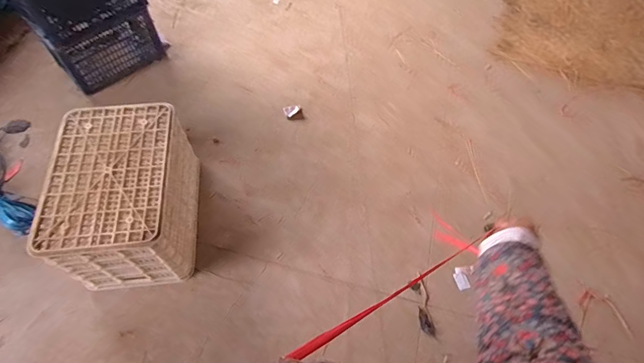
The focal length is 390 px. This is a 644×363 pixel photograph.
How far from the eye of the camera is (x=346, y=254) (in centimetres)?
162.7

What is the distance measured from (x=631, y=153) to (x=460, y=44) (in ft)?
3.527

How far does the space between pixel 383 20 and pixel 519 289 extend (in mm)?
2267

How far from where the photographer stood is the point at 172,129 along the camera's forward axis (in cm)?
148.4

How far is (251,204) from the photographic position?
1753 mm

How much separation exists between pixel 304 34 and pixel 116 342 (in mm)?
1860

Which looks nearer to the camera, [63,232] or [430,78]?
[63,232]

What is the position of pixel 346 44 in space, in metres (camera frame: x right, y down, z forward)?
(0.142, -0.811, 2.293)

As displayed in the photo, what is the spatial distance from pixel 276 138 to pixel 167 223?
782 millimetres

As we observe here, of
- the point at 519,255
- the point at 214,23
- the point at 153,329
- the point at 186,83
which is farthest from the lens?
the point at 214,23

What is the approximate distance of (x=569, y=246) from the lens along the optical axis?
1.696 meters

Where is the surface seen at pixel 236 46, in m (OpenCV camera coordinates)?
(-0.497, -0.783, 2.257)

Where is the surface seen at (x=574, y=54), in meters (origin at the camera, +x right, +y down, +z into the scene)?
(1.497, -0.751, 2.299)

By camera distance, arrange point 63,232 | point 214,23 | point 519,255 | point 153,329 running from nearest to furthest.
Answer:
1. point 519,255
2. point 63,232
3. point 153,329
4. point 214,23

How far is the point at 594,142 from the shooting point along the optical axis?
195.1 centimetres

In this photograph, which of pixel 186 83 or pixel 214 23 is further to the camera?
pixel 214 23

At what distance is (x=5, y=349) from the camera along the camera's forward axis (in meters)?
1.409

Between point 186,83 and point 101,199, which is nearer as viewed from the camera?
point 101,199

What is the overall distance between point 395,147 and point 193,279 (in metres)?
1.122

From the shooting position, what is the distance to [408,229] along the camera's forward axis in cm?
168.7

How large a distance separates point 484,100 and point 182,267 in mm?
1729

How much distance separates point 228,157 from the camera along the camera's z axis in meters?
1.869

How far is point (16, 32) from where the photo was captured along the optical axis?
2.129 m
